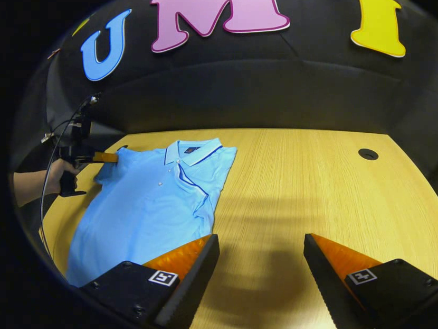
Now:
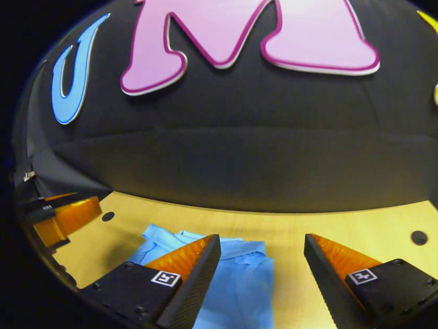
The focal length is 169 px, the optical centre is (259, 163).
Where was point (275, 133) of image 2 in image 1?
[234, 65]
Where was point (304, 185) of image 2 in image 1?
[257, 97]
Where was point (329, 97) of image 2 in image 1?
[260, 43]
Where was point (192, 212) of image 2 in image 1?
[189, 131]
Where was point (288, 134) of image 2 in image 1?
[241, 65]
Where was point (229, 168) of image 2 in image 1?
[211, 89]
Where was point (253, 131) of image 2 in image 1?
[222, 65]
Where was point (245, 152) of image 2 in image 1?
[219, 77]
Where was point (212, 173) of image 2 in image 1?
[202, 94]
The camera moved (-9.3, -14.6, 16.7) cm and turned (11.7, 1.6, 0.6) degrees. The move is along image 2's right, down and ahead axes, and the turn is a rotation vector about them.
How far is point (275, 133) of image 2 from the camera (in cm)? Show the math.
In image 1: (234, 65)
Lens distortion: too large to triangulate
Depth by eye: about 21.5 cm
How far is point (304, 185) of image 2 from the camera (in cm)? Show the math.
In image 1: (257, 97)
Lens distortion: too large to triangulate
Depth by eye: about 27.4 cm
